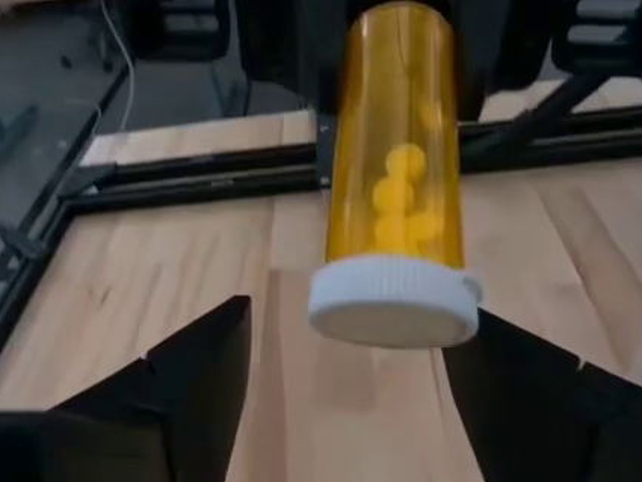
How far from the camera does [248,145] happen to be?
2.075 feet

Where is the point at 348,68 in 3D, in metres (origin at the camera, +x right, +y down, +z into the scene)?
(0.005, -0.033, 0.092)

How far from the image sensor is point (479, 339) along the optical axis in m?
0.088

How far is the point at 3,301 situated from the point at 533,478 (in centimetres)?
53.4

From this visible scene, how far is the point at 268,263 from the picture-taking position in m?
0.488

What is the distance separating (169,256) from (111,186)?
159 mm

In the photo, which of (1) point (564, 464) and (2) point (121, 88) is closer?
(1) point (564, 464)

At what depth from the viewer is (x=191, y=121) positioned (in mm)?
2481

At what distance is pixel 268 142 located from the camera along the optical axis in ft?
2.059

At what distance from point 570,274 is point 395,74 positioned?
1.335 feet

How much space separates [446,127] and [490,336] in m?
0.037

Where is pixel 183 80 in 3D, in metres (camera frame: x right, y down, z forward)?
(-0.807, -0.938, 2.842)

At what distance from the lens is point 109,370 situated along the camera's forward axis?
1.361ft

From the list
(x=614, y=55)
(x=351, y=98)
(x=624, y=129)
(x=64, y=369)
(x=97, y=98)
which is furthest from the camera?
(x=97, y=98)

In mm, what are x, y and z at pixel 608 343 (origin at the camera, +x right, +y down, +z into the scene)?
(220, 79, 377)

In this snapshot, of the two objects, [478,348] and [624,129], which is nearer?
[478,348]

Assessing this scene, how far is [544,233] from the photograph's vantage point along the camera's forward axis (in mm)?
468

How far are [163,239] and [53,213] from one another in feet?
0.486

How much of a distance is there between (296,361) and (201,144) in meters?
0.368

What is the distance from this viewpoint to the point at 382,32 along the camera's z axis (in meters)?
0.089

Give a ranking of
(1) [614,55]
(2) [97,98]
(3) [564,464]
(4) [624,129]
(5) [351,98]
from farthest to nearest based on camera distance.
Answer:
(2) [97,98] > (4) [624,129] > (1) [614,55] > (5) [351,98] > (3) [564,464]

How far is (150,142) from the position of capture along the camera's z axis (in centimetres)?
67.5

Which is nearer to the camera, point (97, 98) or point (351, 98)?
point (351, 98)
